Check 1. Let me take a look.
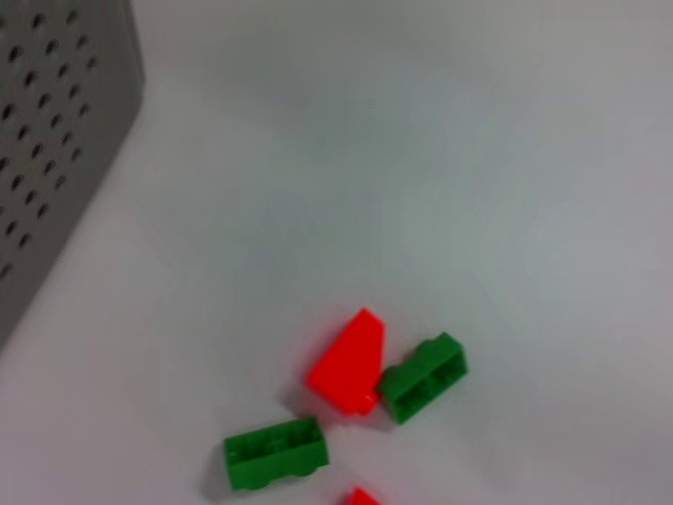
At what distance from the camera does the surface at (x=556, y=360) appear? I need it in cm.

23.0 cm

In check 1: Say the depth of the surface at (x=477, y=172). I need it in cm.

24.9 cm

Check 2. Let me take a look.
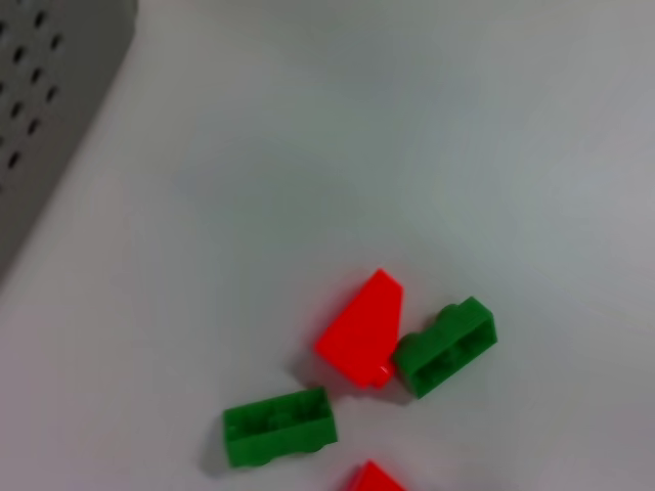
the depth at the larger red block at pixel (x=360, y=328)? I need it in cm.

18.2 cm

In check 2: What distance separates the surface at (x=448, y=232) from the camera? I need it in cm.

20.2 cm

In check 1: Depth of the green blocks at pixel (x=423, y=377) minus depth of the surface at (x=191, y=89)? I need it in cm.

-3.8 cm

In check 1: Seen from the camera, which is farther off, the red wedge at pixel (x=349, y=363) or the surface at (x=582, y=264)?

the surface at (x=582, y=264)

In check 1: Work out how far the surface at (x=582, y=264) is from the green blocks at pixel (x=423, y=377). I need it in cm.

8.1 cm

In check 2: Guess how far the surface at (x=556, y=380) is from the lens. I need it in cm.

19.5 cm

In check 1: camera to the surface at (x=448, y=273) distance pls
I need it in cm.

23.6 cm

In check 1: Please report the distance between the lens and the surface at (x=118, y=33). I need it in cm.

18.9 cm

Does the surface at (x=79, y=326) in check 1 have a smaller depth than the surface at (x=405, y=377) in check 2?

no

